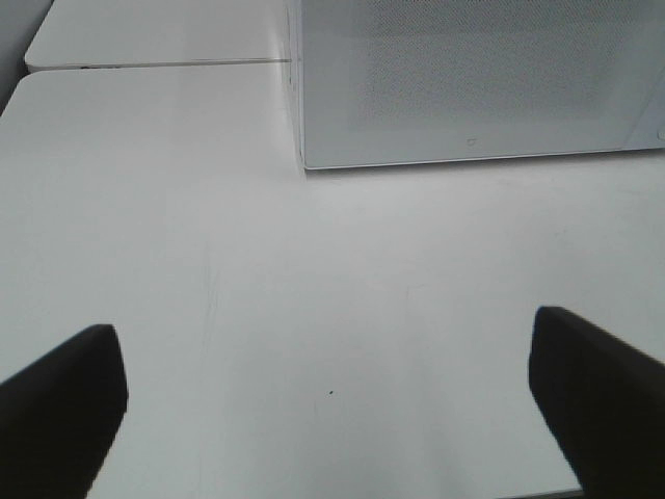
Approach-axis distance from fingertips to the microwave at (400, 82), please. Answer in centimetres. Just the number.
36.3
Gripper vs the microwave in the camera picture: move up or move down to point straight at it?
up
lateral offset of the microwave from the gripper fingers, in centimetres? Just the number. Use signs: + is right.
6.7
